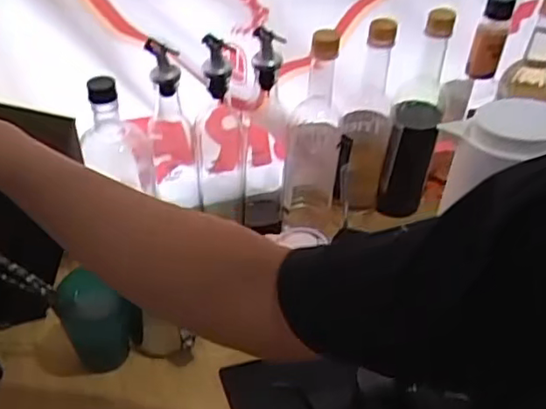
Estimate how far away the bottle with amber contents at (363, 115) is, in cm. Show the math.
Opposite edges: (375, 18), (361, 211)
True size ≈ 24.2 cm
Apparent size = sqrt((375 - 361)^2 + (211 - 18)^2) = 194 px
Focal length ≈ 610 px
Depth = focal length * true size / apparent size = 610 * 24.2 / 194 = 76.1 cm
